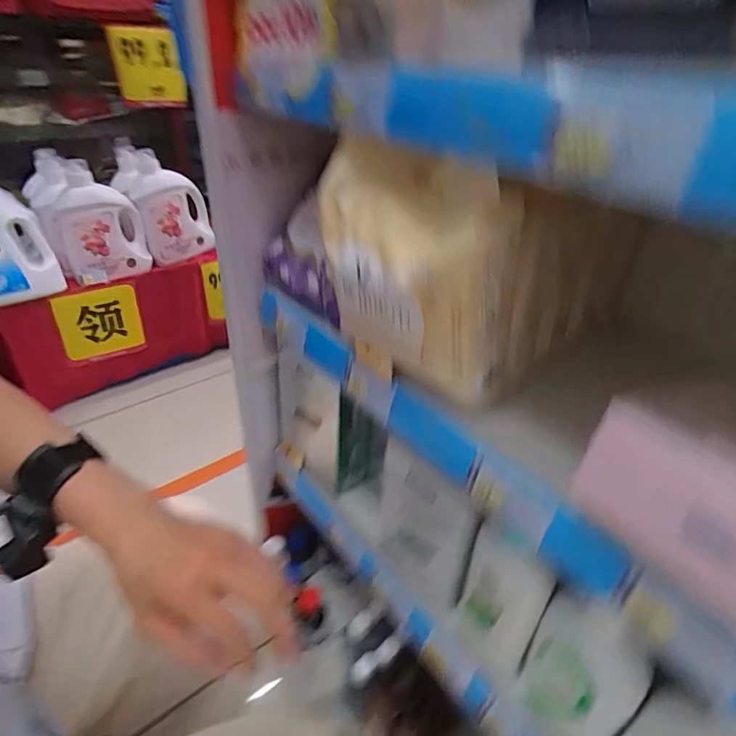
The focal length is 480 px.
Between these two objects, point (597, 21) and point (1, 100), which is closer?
point (597, 21)

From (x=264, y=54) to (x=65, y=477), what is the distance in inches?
14.89

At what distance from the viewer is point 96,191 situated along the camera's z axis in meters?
1.27

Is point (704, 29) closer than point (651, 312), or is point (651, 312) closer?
point (704, 29)

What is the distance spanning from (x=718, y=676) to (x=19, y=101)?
6.281 ft

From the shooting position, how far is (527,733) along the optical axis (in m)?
0.41

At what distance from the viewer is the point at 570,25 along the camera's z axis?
0.21m

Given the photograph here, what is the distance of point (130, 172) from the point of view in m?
1.36

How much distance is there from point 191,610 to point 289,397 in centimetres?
33.0

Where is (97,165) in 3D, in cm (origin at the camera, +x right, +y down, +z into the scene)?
(-83.3, -62.5, 146.4)

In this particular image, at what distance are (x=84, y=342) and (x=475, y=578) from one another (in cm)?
128.7

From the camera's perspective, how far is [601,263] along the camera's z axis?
1.462ft

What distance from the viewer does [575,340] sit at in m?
0.47

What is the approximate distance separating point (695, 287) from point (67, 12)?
5.617ft

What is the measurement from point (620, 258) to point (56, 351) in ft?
4.51

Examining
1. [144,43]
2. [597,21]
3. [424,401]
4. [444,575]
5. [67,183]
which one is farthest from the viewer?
[144,43]

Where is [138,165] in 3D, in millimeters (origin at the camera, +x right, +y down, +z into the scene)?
(-651, -575, 1348)

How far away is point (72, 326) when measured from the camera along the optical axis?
1.27 meters

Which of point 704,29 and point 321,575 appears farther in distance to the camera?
point 321,575

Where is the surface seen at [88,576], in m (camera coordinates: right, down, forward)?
(-0.304, 0.226, 0.516)

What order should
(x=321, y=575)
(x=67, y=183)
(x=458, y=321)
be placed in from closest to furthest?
(x=458, y=321) < (x=321, y=575) < (x=67, y=183)

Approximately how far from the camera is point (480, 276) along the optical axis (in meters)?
0.29

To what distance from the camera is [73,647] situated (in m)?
0.50
